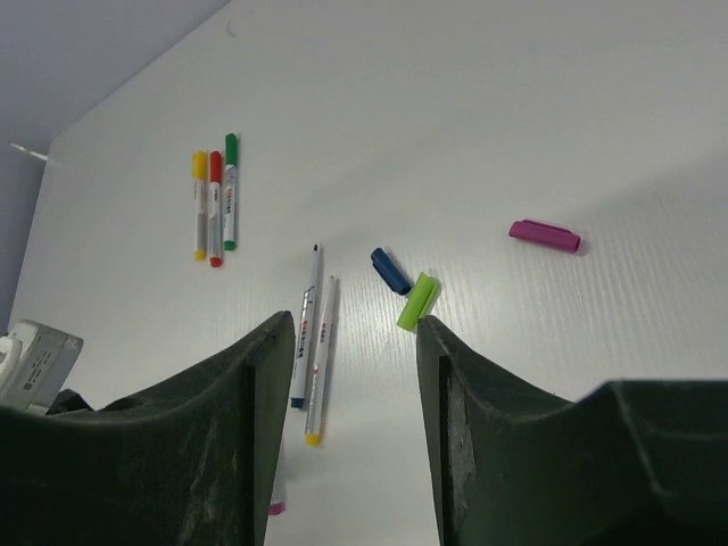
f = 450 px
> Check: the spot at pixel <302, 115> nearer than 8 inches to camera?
no
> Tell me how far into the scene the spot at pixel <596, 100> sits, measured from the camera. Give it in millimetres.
It's 292 millimetres away.
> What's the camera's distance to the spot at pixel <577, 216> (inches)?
The depth is 10.9 inches.
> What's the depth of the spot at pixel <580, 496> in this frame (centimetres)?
It's 4.1 centimetres away.
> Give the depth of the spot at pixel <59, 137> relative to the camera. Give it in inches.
The camera is 31.5 inches from the spot at pixel <59, 137>.
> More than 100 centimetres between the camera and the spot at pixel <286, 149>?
no
